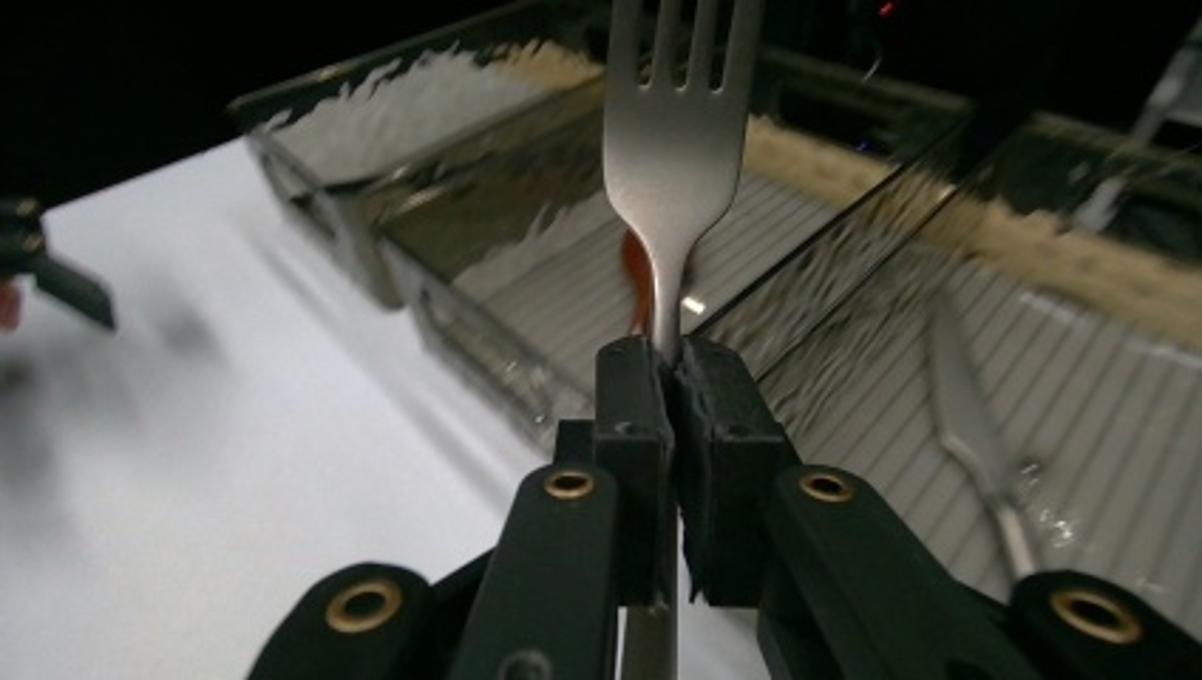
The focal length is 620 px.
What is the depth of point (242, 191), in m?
0.457
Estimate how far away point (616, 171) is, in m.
0.088
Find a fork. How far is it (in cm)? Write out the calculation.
Location: (678, 128)
Edges: (605, 167), (734, 183)
Span in pixels = √((734 - 605)² + (183 - 167)²) = 130 px
True span ≈ 1.9 cm
Depth = focal length × true span / span in pixels = 620 × 1.9 / 130 = 9.1 cm
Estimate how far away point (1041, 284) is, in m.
0.313
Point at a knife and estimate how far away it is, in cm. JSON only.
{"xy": [970, 412], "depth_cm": 26.3}
